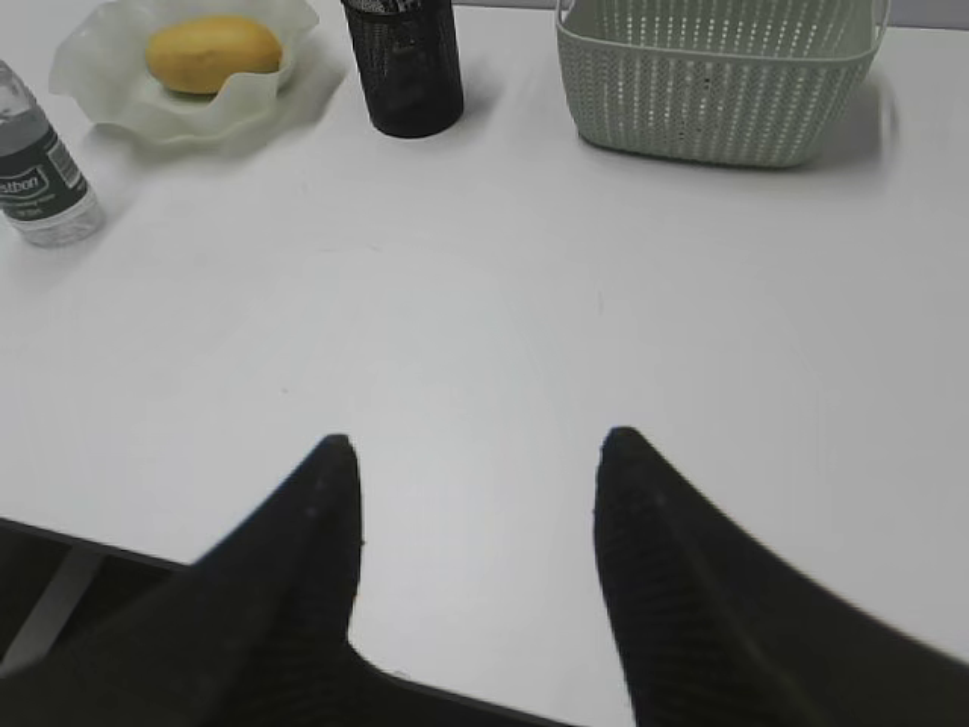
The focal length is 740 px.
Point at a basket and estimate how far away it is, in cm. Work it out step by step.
Position in the image: (718, 82)
Edge pixels: (563, 84), (859, 84)
Size in pixels = 859 - 563 = 296 px
True size ~ 18.0 cm
Distance = focal length * true size / size in pixels = 740 * 18.0 / 296 = 45.0 cm
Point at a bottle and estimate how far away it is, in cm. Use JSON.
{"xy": [49, 200], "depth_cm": 48.7}
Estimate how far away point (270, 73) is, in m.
0.602
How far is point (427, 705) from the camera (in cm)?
31.9
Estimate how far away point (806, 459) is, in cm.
36.9
